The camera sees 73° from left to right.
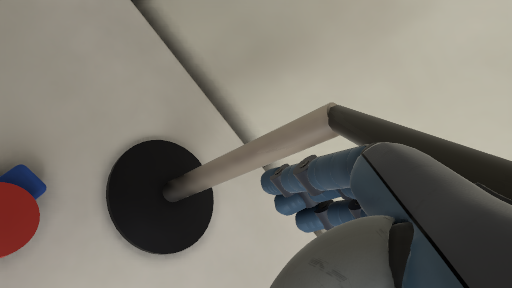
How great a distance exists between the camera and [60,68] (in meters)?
0.558

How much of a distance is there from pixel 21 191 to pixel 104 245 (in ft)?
0.497

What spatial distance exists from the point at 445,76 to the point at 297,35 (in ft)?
0.828

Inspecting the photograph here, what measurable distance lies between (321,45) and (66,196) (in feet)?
1.561

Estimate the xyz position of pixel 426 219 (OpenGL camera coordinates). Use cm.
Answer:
(3.6, -1.6, -7.3)

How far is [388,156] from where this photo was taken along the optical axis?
10.3 centimetres

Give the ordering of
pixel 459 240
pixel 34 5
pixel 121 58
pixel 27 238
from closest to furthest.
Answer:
pixel 459 240, pixel 27 238, pixel 34 5, pixel 121 58

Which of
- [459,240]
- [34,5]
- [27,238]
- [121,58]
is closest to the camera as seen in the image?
[459,240]

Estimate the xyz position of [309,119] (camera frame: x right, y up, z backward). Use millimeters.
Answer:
(57, 26, -368)

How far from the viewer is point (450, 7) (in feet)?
1.623

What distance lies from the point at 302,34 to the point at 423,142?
0.464 meters

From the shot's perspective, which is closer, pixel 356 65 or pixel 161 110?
pixel 356 65

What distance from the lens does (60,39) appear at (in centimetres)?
57.3

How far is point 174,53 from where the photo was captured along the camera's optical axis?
2.541 ft

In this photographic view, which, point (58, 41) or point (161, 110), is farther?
point (161, 110)

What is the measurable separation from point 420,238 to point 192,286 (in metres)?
0.584

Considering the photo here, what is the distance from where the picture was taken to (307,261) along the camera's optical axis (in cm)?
8.2

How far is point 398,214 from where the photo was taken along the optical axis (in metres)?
0.082

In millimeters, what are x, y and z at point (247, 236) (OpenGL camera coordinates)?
(-17, -189, -708)

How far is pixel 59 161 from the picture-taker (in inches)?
20.16

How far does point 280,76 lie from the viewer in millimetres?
685

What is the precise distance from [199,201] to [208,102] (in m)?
0.231

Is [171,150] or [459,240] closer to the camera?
[459,240]
